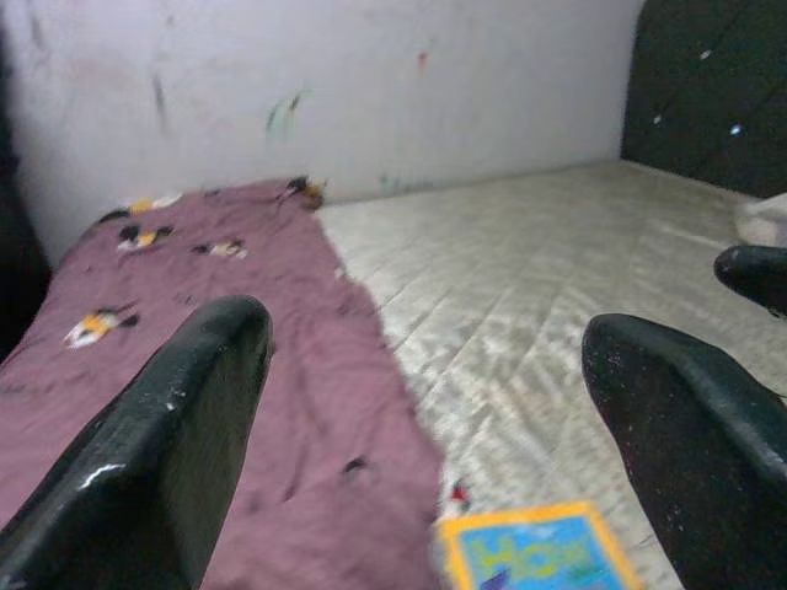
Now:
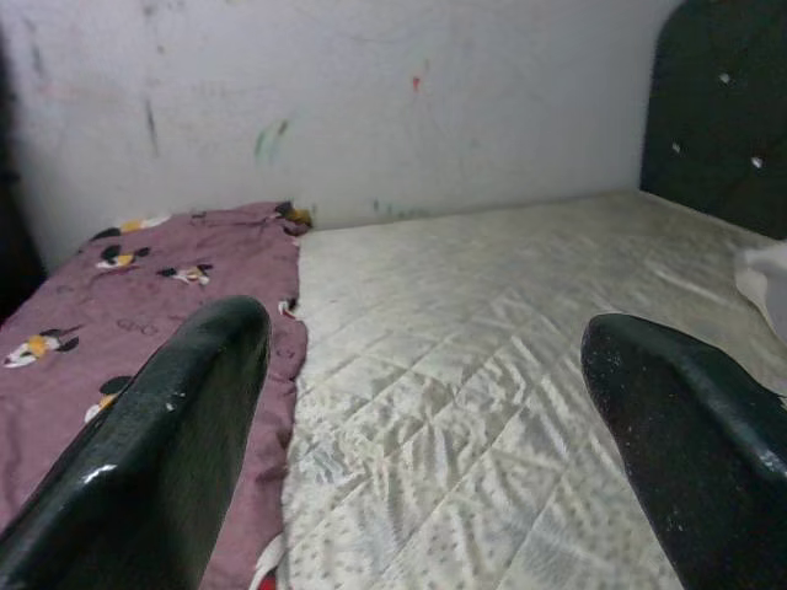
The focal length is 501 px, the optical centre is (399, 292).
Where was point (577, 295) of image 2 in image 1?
[604, 249]
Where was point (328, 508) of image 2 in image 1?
[468, 434]
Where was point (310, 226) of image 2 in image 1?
[323, 201]
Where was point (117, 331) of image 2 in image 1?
[175, 305]
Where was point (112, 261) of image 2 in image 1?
[135, 241]
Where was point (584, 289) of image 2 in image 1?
[608, 244]
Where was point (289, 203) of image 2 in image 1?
[304, 178]
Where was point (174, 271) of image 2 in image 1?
[205, 247]
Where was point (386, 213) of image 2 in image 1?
[393, 186]
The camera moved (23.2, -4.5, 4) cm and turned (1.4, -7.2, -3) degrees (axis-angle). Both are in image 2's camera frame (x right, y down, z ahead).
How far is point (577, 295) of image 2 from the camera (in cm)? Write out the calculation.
Match in image 1: (604, 249)
Lens distortion: small
Corrected for the turn = (604, 249) rotated by (-1.4, 7.2, 3) degrees = (683, 272)
Parallax in x = 683 − 577 = 106 px
Pixels from centre = 683 − 399 = 284 px
Depth = (focal length × move right − pixels from centre × move ahead) ÷ parallax = (501 × 23.2 − 284 × 4) ÷ 106 = (11623.2 − 1136) ÷ 106 = 10487.2 ÷ 106 = 98.9 cm
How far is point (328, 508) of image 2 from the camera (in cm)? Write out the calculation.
Match in image 1: (468, 434)
Lens distortion: small
Corrected for the turn = (468, 434) rotated by (-1.4, 7.2, 3) degrees = (526, 456)
Parallax in x = 526 − 328 = 198 px
Pixels from centre = 526 − 399 = 127 px
Depth = (focal length × move right − pixels from centre × move ahead) ÷ parallax = (501 × 23.2 − 127 × 4) ÷ 198 = (11623.2 − 508) ÷ 198 = 11115.2 ÷ 198 = 56.1 cm
